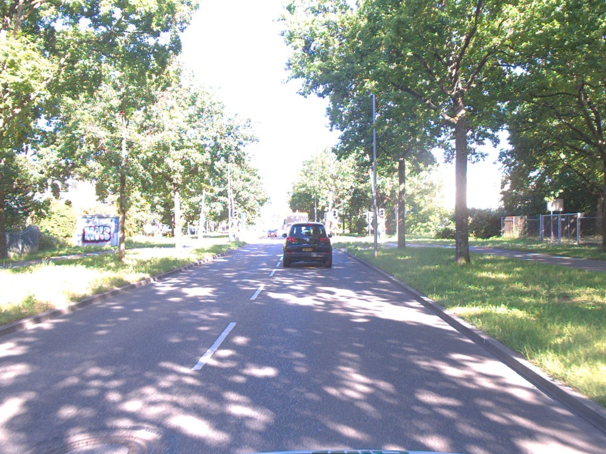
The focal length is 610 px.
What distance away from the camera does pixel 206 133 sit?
3524 centimetres

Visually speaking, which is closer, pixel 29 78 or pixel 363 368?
pixel 363 368

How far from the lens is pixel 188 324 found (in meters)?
9.88

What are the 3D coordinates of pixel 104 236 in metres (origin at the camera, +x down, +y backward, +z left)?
(0.72, -49.48, 15.82)

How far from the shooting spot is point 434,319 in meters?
10.1

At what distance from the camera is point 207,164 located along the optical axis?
38.2 m

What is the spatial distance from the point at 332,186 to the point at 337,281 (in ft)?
183

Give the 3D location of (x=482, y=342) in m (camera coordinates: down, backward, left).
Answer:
(1.47, -8.05, -2.39)

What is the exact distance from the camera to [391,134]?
27182mm

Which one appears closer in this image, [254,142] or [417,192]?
[254,142]

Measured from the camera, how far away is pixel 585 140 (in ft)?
87.3

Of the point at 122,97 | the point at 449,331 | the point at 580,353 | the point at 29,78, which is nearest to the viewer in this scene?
the point at 580,353

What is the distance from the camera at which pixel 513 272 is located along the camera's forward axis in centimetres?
1606

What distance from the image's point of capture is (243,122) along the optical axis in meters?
36.5

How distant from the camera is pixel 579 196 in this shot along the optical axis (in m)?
44.7

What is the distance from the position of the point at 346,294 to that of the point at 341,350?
6.25 metres

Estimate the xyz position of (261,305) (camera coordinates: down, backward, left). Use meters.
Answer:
(1.44, -11.75, 0.79)

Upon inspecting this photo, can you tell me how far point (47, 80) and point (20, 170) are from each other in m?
15.7

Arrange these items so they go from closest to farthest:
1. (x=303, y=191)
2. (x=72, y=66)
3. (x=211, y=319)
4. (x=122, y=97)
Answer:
(x=211, y=319)
(x=72, y=66)
(x=122, y=97)
(x=303, y=191)

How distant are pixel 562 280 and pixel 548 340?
807 centimetres

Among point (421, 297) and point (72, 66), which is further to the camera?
point (72, 66)

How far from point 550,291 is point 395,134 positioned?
15393mm

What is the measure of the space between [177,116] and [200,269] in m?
12.3
